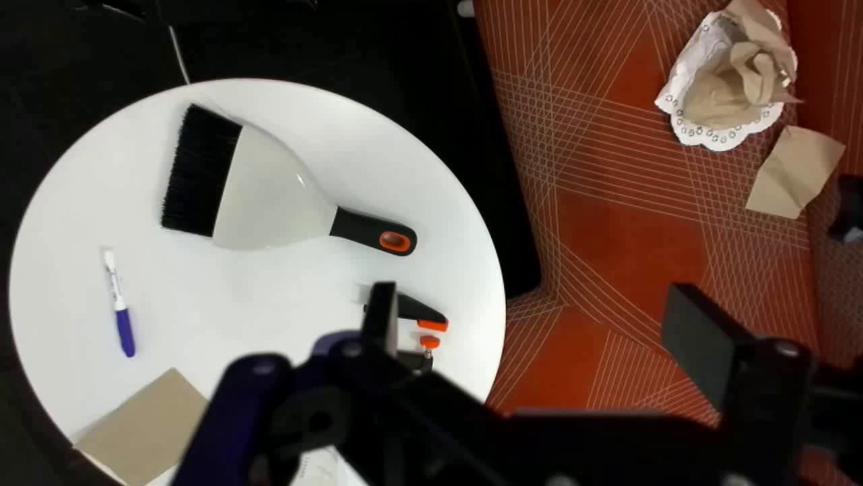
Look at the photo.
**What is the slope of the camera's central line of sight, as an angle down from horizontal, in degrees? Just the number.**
73

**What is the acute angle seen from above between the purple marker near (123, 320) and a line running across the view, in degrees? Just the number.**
88

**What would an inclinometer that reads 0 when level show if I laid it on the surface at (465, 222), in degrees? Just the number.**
0

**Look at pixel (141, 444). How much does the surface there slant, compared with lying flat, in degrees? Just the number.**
5

